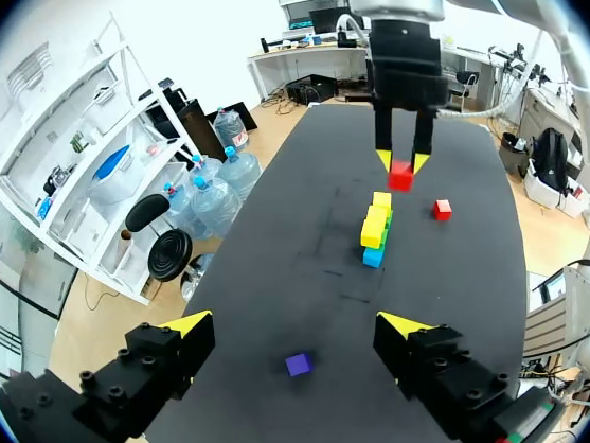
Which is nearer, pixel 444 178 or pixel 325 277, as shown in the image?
pixel 325 277

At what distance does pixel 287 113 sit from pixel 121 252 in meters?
2.12

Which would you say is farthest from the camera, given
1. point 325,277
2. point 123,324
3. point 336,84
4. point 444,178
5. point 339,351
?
point 336,84

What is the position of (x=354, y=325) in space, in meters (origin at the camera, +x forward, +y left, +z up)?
(0.322, -0.096, -0.167)

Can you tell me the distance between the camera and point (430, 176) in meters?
0.46

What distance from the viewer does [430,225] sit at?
1.280 ft

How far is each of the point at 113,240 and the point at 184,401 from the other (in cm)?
137.1

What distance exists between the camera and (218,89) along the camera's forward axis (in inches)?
80.59

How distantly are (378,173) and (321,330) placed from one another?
0.37 m

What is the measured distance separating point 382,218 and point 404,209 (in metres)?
0.14

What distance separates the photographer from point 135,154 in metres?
1.06

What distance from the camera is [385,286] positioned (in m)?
0.35

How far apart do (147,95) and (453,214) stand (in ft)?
6.82

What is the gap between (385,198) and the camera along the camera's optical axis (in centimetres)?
35.0

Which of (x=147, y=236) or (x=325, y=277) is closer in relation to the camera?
(x=325, y=277)

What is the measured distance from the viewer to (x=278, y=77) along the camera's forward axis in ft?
9.12

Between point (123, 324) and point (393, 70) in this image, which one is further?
point (123, 324)

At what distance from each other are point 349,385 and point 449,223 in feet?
1.18

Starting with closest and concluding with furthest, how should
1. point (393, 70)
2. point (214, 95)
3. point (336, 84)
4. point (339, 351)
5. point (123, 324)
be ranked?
point (393, 70)
point (339, 351)
point (123, 324)
point (214, 95)
point (336, 84)

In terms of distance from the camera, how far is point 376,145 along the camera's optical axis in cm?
25.7

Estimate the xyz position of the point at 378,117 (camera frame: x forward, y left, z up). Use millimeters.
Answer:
(226, -97, 122)

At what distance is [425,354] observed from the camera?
5.9 cm

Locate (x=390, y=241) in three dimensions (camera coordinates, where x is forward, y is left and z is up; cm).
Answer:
(39.5, -18.1, -3.6)
